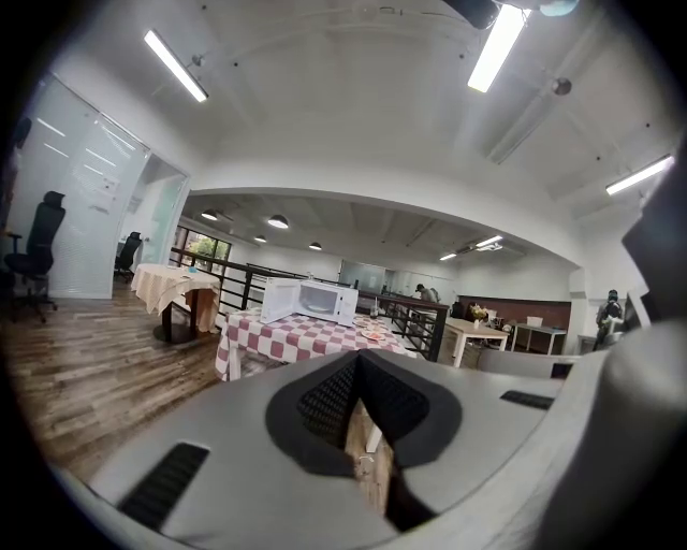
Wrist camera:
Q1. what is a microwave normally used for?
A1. it's used for heating up or cooking food.

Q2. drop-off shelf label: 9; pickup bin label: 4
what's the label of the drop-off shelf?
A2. 9

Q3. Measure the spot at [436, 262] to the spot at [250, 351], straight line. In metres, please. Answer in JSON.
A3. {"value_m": 5.82}

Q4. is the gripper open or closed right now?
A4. it looks closed, with the tips together

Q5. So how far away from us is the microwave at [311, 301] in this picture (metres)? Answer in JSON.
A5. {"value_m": 1.16}

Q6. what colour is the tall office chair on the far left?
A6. black

